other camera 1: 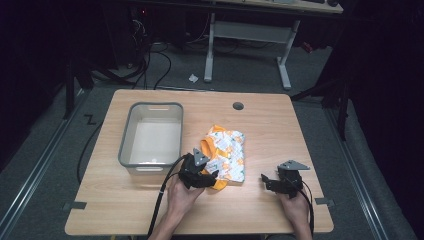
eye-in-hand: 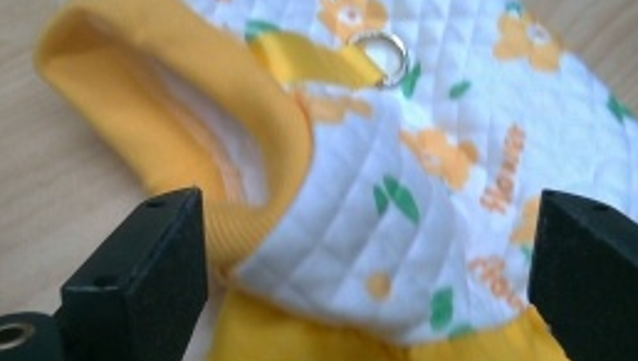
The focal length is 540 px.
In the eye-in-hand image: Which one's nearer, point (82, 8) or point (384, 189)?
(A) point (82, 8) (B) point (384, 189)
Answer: B
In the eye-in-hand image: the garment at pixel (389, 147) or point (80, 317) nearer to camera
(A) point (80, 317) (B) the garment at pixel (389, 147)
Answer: A
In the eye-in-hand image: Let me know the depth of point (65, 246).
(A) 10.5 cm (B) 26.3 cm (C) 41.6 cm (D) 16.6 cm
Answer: D
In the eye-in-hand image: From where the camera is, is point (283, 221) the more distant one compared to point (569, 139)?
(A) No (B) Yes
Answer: A
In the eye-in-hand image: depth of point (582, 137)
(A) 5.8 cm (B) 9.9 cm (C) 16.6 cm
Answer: C
